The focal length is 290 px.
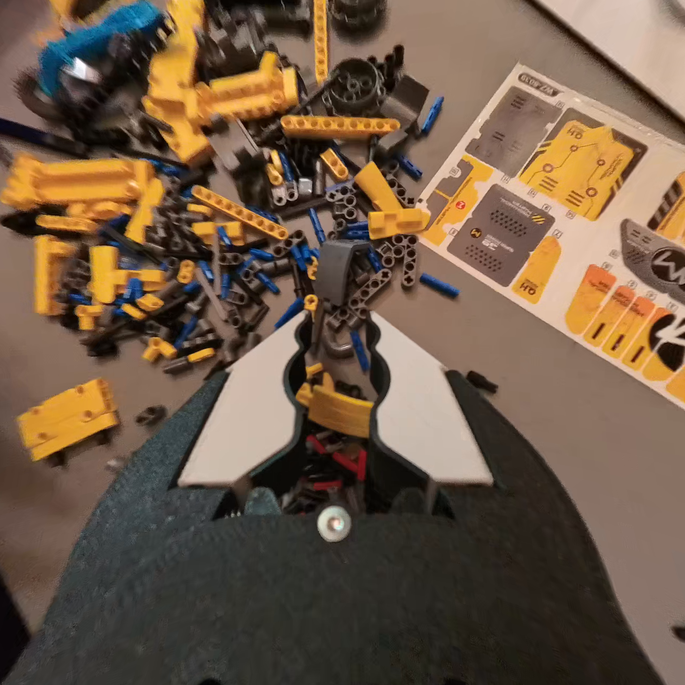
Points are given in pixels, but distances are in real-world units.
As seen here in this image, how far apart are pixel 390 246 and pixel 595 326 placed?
0.124 m

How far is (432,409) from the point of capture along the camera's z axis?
81 millimetres

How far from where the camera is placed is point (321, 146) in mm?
184

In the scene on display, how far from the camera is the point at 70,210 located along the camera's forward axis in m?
0.193

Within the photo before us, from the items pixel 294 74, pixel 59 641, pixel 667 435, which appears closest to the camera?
pixel 59 641

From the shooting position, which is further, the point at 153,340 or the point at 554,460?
the point at 153,340

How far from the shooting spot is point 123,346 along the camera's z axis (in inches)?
7.40

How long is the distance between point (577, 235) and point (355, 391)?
0.158m

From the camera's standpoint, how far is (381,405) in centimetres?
8.2

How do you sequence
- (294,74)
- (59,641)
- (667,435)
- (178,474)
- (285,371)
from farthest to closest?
(294,74) > (667,435) > (285,371) > (178,474) > (59,641)

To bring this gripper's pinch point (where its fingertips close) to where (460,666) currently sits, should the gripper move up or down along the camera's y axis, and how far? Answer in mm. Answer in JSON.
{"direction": "down", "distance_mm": 57}

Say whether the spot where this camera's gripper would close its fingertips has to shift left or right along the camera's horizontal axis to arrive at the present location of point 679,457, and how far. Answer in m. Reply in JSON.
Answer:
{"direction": "right", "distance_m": 0.176}

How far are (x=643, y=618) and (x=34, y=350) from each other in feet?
1.269

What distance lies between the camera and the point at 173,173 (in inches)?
7.59

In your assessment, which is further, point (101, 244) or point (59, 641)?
point (101, 244)

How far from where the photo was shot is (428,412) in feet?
0.262

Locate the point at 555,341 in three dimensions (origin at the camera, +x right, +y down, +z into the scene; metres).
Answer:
(0.121, -0.001, 0.163)

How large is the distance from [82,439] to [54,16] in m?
0.321

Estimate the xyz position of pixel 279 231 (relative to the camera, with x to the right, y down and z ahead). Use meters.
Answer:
(-0.039, -0.069, 0.177)

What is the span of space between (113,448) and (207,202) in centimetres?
16.7

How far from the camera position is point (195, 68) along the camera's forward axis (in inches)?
7.65

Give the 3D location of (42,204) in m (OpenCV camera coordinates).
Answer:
(-0.206, -0.095, 0.198)

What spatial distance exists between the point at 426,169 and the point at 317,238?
8.2 centimetres

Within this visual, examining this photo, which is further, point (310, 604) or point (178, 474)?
point (178, 474)

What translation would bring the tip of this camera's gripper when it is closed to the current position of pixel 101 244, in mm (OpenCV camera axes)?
(-166, -53, 45)

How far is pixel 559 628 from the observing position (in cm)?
4.1

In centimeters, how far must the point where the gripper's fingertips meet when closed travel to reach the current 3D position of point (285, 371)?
6.6
